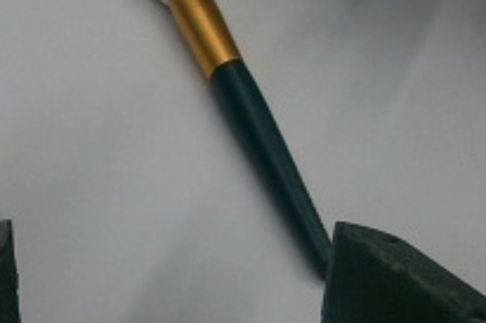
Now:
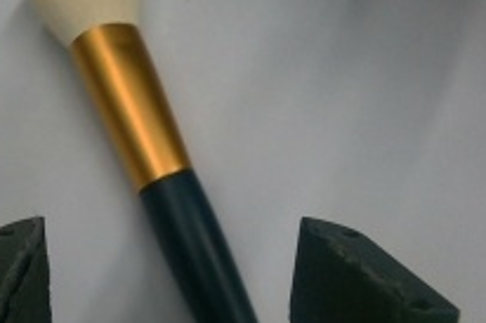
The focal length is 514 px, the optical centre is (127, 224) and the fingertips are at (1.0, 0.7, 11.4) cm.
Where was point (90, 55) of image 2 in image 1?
[182, 0]
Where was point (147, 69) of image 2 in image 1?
[216, 10]
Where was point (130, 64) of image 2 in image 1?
[206, 5]
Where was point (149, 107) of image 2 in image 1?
[216, 26]
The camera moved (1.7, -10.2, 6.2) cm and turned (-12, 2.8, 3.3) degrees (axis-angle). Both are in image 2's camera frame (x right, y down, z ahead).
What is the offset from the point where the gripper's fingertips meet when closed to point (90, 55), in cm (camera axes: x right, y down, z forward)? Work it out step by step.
In image 1: (182, 0)
Lens distortion: small
Without the rotation = (182, 0) rotated by (12, -2.8, -3.3) degrees = (144, -145)
Shift in y = -145 - 55 = -200 px
Pixels from centre = -145 - 224 = -369 px
Depth = (focal length · move down - pixels from centre · move ahead) / shift = (514 · (-10.2) - (-369) · 6.2) / (-200) = (-5242.8 - (-2287.8)) / (-200) = -2955 / (-200) = 14.8 cm
Right of the camera = (x - centre x) · depth / focal length = (90 - 127) · 14.8 / 514 = -1.1 cm
Down from the camera = (y - centre y) · depth / focal length = (55 - 224) · 14.8 / 514 = -4.9 cm
Offset = (right, down, depth) - fingertips = (-1.1, -4.9, 14.8) - (1.0, 0.7, 11.4) = (-2.1, -5.6, 3.4) cm
Between the fingers? no
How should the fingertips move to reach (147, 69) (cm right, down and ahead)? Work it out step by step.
In image 1: (216, 10)
Lens distortion: small
Without the rotation = (216, 10) rotated by (12, -2.8, -3.3) degrees = (182, -133)
Shift in y = -133 - 69 = -202 px
Pixels from centre = -133 - 224 = -357 px
Depth = (focal length · move down - pixels from centre · move ahead) / shift = (514 · (-10.2) - (-357) · 6.2) / (-202) = (-5242.8 - (-2213.4)) / (-202) = -3029.4 / (-202) = 15.0 cm
Right of the camera = (x - centre x) · depth / focal length = (147 - 127) · 15.0 / 514 = 0.6 cm
Down from the camera = (y - centre y) · depth / focal length = (69 - 224) · 15.0 / 514 = -4.5 cm
Offset = (right, down, depth) - fingertips = (0.6, -4.5, 15.0) - (1.0, 0.7, 11.4) = (-0.4, -5.2, 3.6) cm
Between the fingers? no
